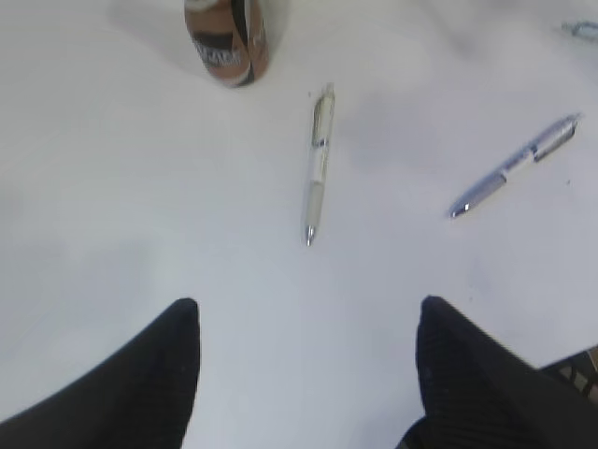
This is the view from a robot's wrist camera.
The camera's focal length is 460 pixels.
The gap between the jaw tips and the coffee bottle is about 27.0cm.
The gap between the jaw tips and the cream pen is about 27.6cm.
